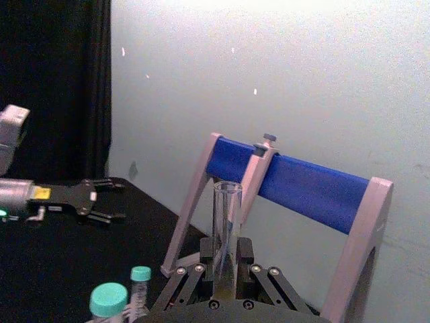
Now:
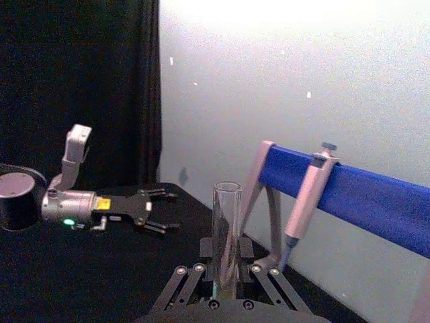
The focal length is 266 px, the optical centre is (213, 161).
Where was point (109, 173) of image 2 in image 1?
[51, 167]
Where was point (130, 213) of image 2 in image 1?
[72, 203]
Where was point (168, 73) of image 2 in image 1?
[120, 64]
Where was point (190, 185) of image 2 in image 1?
[139, 178]
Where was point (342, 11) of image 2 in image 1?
[285, 15]
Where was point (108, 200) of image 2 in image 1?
[47, 190]
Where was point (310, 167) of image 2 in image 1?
[253, 156]
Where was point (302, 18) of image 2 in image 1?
[250, 18]
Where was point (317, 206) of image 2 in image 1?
[258, 194]
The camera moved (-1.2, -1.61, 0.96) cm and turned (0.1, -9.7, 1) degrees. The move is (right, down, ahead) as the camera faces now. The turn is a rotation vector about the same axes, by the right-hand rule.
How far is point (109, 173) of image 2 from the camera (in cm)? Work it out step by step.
In image 1: (51, 167)
Lens distortion: small
Corrected for the turn = (51, 167) rotated by (-0.1, 9.7, -1) degrees = (108, 169)
Shift in y = 169 - 173 = -4 px, too small to triangulate
Estimated depth: about 106.8 cm
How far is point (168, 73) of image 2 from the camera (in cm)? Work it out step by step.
In image 1: (120, 64)
Lens distortion: small
Corrected for the turn = (120, 64) rotated by (-0.1, 9.7, -1) degrees = (167, 70)
Shift in y = 70 - 73 = -3 px, too small to triangulate
Estimated depth: about 99.6 cm
